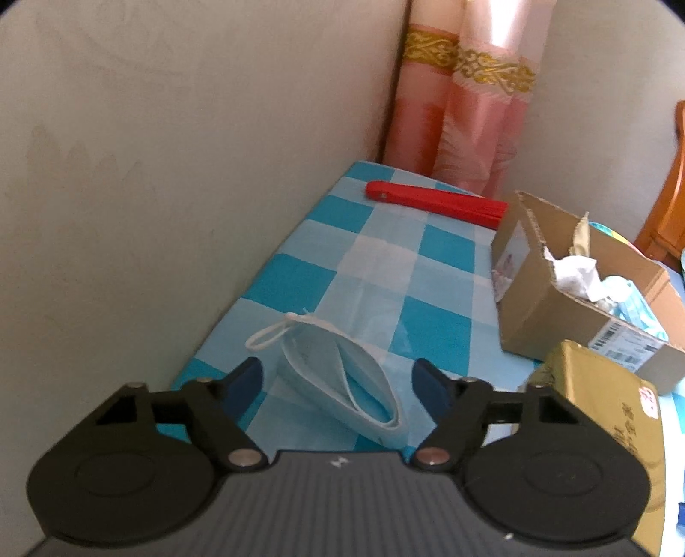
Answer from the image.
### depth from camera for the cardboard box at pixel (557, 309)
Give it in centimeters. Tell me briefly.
Roughly 16.1 cm.

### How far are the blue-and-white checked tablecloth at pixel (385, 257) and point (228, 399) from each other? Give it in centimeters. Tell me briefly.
roughly 18.9 cm

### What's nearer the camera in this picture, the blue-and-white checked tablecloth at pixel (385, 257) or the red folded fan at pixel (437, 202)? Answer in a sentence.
The blue-and-white checked tablecloth is in front.

